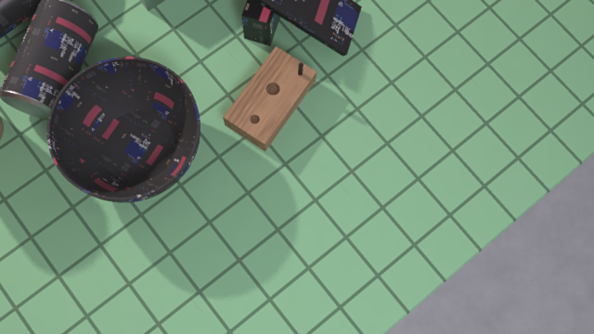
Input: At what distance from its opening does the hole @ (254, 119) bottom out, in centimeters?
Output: 0.9 cm
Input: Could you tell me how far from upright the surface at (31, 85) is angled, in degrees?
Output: 75 degrees
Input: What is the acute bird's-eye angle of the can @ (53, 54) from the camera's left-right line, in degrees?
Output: 73 degrees
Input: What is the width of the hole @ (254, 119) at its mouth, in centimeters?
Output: 1.1 cm
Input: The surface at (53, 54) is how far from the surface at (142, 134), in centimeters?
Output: 12.5 cm
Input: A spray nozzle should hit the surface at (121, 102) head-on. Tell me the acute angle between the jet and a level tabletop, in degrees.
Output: 44 degrees
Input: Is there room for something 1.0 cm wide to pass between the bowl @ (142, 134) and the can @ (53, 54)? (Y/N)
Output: Y
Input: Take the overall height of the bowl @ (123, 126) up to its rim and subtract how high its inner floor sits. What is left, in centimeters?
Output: 6.8 cm
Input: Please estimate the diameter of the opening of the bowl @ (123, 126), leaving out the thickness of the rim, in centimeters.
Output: 14.8 cm
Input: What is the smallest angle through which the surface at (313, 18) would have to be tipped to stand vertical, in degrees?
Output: 57 degrees
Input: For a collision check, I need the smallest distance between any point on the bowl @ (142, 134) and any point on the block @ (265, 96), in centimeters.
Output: 3.1 cm
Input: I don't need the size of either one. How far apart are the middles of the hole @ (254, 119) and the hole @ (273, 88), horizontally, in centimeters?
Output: 4.1 cm
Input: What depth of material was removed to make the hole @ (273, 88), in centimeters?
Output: 1.1 cm
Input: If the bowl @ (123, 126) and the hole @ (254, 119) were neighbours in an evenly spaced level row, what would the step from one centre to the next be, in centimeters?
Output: 13.2 cm
